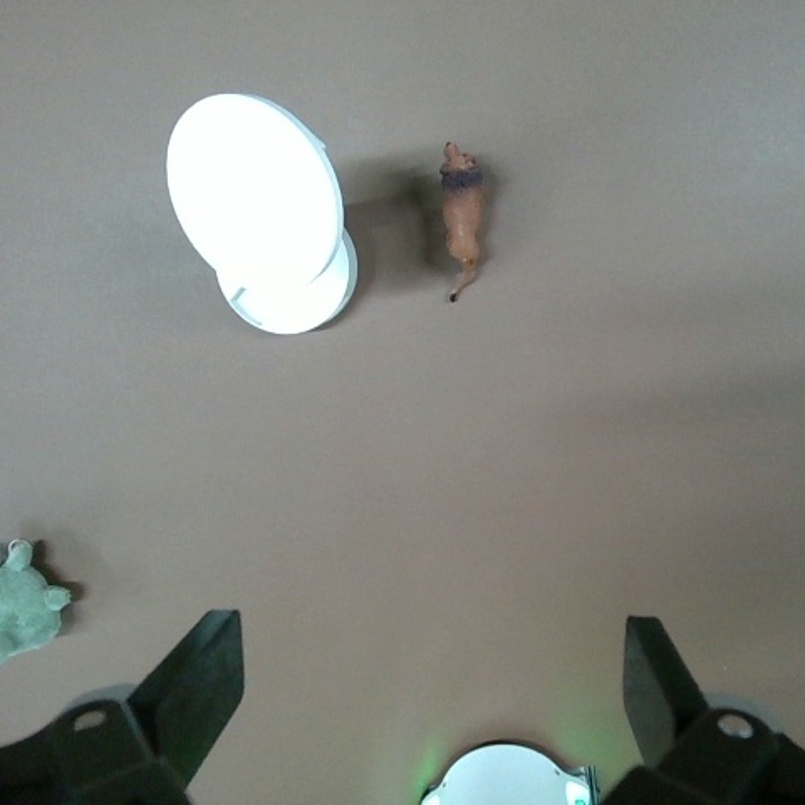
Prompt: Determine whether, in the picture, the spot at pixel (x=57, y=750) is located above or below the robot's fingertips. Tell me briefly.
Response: In the picture, the spot at pixel (x=57, y=750) is below the robot's fingertips.

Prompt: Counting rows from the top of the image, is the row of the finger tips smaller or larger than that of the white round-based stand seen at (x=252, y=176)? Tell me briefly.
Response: The row number is larger for the finger tips.

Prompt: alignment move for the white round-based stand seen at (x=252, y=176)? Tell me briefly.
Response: About 119 mm to the left and 178 mm up.

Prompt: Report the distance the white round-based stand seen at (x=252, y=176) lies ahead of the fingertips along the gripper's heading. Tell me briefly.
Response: Roughly 227 mm.

